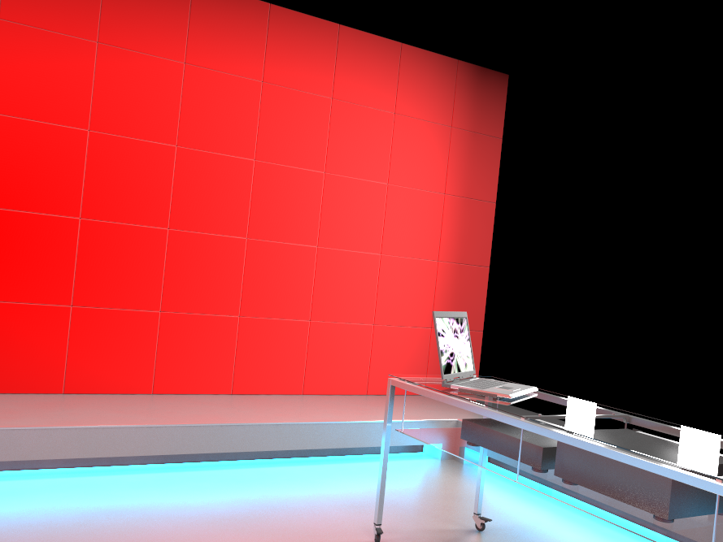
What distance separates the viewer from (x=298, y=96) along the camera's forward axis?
4.73 meters

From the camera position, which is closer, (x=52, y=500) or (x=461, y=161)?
(x=52, y=500)

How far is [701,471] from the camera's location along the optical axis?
1.73 m

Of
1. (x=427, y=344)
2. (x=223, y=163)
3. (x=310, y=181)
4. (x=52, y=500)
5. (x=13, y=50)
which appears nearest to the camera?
(x=52, y=500)

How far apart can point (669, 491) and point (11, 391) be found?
340 centimetres

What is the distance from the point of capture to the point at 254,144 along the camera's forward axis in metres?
4.59

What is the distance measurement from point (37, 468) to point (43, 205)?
1423 mm

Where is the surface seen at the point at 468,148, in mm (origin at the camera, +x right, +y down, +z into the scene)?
(801, -923, 5430)

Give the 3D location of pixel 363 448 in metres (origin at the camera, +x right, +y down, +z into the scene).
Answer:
(0.02, 1.08, 4.38)

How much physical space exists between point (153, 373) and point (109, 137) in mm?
1404

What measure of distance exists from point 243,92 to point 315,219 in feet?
3.07

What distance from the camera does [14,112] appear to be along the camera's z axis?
3.90m

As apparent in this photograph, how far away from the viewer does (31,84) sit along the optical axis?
3.94 m

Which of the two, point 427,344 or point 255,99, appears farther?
point 427,344

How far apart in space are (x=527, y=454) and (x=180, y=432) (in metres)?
1.89

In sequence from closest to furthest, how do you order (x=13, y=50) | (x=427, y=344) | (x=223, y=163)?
(x=13, y=50) → (x=223, y=163) → (x=427, y=344)

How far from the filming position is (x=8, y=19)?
3.87 metres

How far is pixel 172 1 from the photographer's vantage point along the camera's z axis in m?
4.30

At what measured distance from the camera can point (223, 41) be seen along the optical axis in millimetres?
4460

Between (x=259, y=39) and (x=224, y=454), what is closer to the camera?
(x=224, y=454)

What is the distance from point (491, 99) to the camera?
552 cm

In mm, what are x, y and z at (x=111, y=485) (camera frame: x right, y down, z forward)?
(-1157, 996, 3337)

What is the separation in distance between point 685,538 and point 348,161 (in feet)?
11.5
